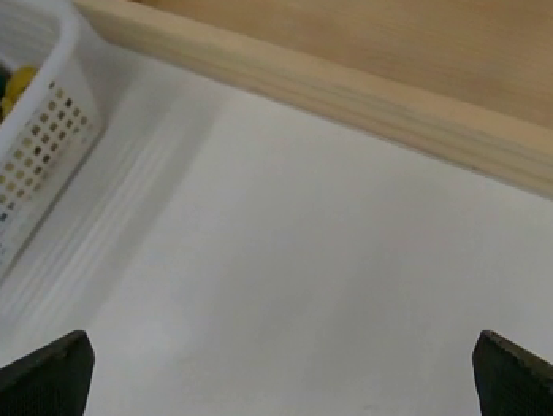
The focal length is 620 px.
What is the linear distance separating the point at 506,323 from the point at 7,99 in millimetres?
404

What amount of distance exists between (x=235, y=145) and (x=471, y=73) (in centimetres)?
17.6

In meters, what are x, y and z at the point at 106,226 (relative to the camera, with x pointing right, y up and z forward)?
(-0.129, -0.014, 0.479)

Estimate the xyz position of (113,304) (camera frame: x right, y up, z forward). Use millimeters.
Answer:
(-117, -69, 446)

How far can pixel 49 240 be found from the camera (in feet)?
1.610

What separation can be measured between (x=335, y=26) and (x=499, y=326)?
0.261 metres

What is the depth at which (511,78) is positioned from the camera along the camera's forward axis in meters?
0.419

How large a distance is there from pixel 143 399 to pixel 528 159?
284mm

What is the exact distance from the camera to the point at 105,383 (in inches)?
16.55

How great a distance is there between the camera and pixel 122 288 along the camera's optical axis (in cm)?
45.0

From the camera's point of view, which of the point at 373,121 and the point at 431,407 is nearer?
the point at 431,407

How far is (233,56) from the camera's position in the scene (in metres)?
0.452

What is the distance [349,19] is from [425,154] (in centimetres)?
13.5

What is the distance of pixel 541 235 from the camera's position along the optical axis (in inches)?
14.53

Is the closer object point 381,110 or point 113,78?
point 381,110

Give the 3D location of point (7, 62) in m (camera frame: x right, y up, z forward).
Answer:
(-0.230, 0.123, 0.546)

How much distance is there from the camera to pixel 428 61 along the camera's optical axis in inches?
17.55

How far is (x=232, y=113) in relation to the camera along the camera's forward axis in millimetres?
487

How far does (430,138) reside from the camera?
0.395 metres

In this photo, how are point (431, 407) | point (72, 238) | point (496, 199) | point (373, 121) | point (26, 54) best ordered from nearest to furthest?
point (431, 407), point (496, 199), point (373, 121), point (72, 238), point (26, 54)

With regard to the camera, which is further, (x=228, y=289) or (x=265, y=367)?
(x=228, y=289)

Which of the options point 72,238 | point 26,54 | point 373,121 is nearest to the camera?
point 373,121
